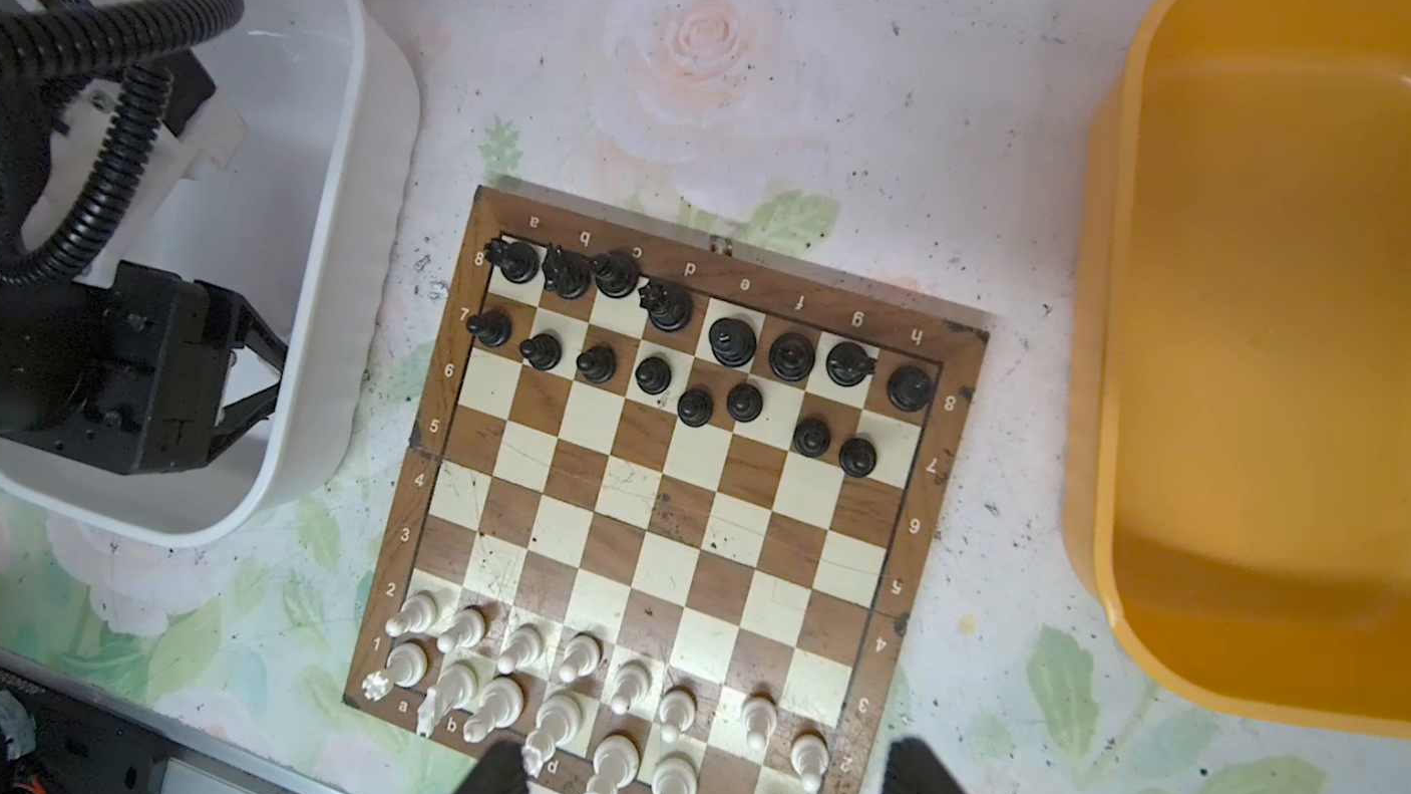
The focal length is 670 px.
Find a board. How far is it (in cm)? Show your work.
Position in the image: (580, 514)
Edges: (401, 465), (912, 607)
Size in the image = √((912 − 401)² + (607 − 465)²) = 530 px
True size ≈ 24.1 cm
Distance = focal length × true size ÷ size in the image = 670 × 24.1 ÷ 530 = 30.5 cm
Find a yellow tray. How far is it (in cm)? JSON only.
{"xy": [1376, 350], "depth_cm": 27.4}
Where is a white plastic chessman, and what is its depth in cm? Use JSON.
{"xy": [614, 761], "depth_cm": 29.4}
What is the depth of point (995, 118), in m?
0.298
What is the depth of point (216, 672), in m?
0.352
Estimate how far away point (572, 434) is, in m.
0.308
